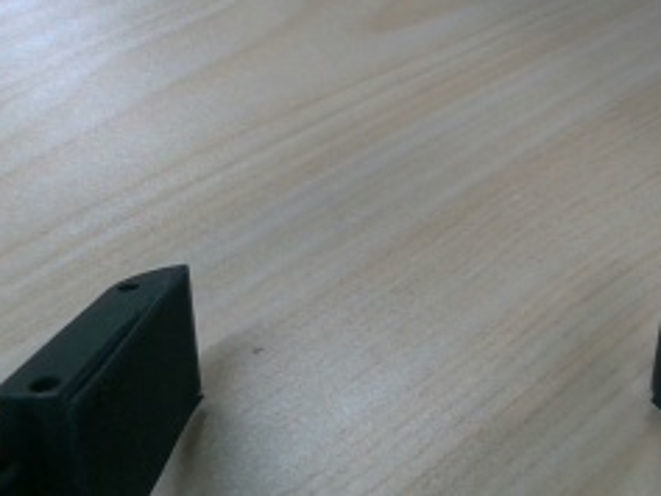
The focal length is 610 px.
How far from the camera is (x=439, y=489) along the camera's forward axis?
0.324ft

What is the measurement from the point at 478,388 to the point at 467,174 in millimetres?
49

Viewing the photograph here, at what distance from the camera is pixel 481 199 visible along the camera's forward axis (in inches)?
5.05

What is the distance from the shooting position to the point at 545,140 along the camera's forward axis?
0.136 m

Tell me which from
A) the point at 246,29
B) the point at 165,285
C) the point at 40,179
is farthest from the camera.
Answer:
the point at 246,29

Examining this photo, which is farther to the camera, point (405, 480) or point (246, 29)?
point (246, 29)

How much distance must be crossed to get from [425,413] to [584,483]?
1.14 inches

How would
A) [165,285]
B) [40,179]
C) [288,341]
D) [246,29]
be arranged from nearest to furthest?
[165,285] → [288,341] → [40,179] → [246,29]

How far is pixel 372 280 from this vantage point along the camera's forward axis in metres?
0.119

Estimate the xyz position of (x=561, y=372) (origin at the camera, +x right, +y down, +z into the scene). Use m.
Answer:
(0.043, 0.023, 0.108)

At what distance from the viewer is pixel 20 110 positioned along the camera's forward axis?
146 millimetres

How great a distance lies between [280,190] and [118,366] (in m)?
0.067

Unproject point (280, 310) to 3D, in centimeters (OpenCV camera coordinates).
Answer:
(-0.9, 1.2, 11.7)

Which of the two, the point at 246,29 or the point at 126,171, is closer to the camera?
the point at 126,171

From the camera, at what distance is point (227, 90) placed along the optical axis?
0.484 feet

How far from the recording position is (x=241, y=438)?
105 millimetres

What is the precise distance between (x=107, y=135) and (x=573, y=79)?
112 mm

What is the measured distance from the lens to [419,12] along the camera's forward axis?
0.160 meters

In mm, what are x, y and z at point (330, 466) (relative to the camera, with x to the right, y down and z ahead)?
(0, 37, 102)

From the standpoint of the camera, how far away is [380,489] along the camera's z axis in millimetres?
99

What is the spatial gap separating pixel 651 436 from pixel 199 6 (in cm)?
14.7

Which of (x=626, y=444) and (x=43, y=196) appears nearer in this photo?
(x=626, y=444)
